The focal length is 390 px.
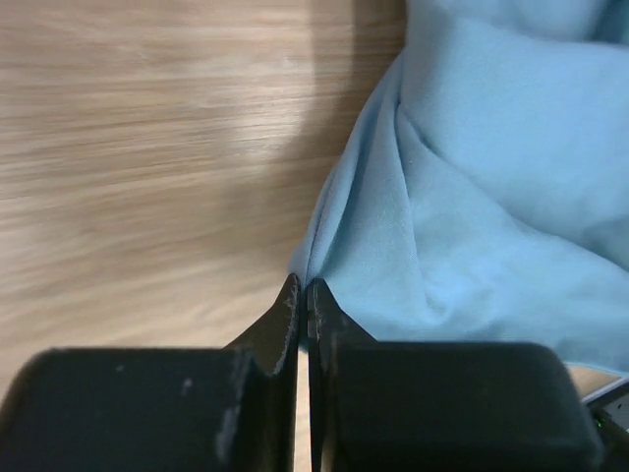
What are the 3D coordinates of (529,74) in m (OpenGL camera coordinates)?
(0.094, 0.072, -0.168)

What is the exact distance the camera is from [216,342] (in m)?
0.19

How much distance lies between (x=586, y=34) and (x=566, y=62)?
38 millimetres

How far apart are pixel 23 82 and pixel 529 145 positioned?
0.693 ft

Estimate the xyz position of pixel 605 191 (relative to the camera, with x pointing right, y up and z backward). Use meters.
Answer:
(0.167, 0.027, -0.220)

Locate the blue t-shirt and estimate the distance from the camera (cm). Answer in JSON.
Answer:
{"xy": [472, 178], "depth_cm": 18.7}

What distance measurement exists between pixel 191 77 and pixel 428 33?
0.10m

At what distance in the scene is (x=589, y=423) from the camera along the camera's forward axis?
0.03 meters

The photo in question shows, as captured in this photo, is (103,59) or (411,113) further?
(411,113)

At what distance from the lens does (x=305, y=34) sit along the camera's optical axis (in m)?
0.15

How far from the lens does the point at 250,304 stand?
188mm

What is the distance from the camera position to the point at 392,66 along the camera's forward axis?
171 millimetres

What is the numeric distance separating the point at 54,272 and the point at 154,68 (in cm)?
8.6

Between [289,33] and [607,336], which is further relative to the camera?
[607,336]

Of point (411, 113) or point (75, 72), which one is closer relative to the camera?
point (75, 72)

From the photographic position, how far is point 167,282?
0.17 m

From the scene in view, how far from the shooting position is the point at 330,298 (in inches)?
4.74

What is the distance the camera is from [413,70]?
0.16 metres
